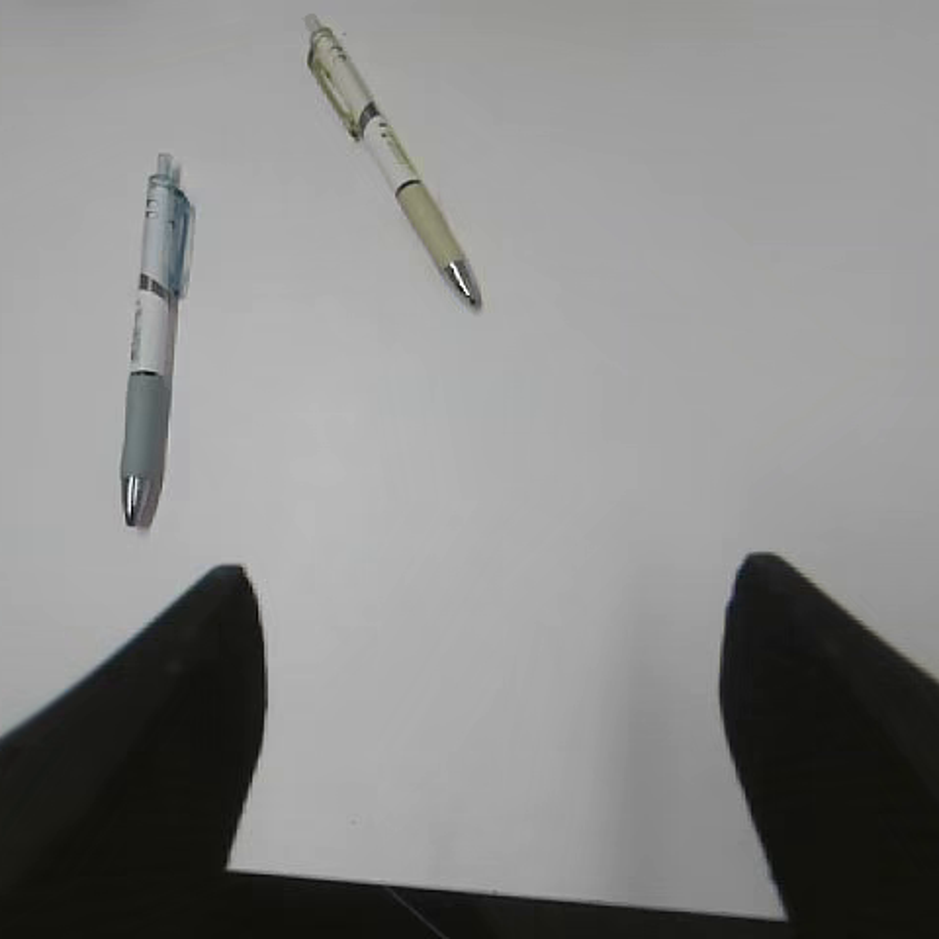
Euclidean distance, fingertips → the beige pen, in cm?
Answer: 32
